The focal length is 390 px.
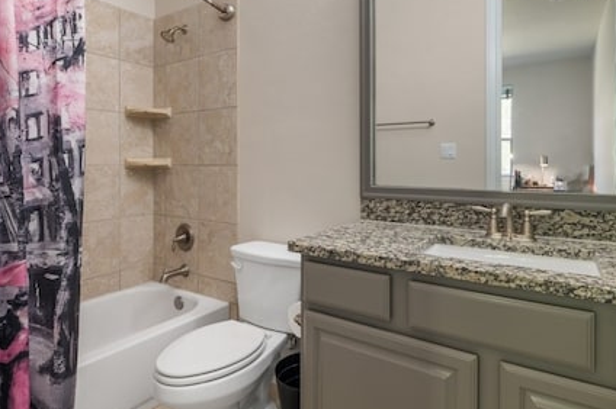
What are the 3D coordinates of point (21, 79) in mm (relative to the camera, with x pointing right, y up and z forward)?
(-877, 390, 1182)

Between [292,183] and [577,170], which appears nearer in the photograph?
[577,170]

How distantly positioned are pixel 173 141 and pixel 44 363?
134cm

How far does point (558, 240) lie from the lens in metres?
1.23

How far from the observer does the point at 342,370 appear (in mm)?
1183

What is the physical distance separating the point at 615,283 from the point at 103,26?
8.19ft

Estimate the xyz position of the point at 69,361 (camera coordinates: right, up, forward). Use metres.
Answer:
(-0.77, -0.50, 1.33)

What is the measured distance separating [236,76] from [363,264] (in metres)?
1.34

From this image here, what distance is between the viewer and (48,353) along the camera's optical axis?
4.22ft

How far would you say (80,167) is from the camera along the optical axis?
4.34 feet

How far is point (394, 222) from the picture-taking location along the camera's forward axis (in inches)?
61.1

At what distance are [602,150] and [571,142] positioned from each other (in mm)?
84

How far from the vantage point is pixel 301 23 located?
174 centimetres

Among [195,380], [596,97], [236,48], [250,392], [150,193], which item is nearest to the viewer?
[596,97]

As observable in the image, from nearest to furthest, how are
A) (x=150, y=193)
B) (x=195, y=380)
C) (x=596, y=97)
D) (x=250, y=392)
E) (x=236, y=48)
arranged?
(x=596, y=97) < (x=195, y=380) < (x=250, y=392) < (x=236, y=48) < (x=150, y=193)

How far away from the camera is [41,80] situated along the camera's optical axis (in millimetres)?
1217

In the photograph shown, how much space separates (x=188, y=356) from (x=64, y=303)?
1.48 ft

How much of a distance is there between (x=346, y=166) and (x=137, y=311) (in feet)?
5.04

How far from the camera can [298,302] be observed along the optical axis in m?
1.67

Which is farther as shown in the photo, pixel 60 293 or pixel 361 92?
pixel 361 92

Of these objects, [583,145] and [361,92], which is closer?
[583,145]

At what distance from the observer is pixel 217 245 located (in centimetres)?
216

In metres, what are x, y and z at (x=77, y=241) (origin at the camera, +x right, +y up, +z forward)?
(-0.77, -0.12, 1.33)
